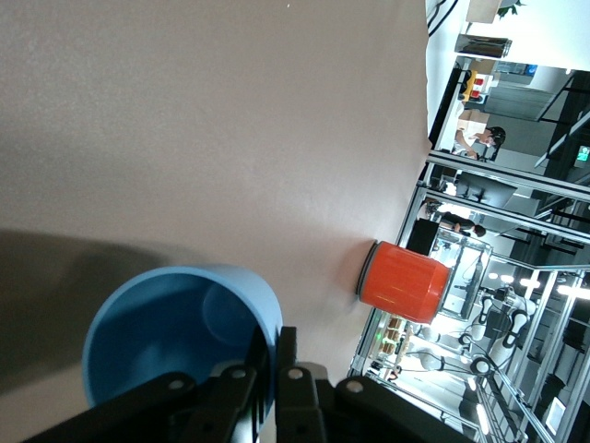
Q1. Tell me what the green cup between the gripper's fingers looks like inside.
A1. The cup there is blue, not green.

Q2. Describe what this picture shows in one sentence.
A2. A sideways view from a robot's gripper shows a blue cup at its black fingers and an orange cup-like object on a plain tabletop, with people, metal framing and robot arms in the background.

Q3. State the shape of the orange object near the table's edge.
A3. It is roughly cylindrical, with a slight taper.

Q4. The spot at pixel (453, 45) or the spot at pixel (253, 144), farther from camera?
A4. spot at pixel (453, 45)

Q5. Need the closer of the cup seen at (176, 323) and the spot at pixel (440, 298) to the camera.
A5. cup seen at (176, 323)

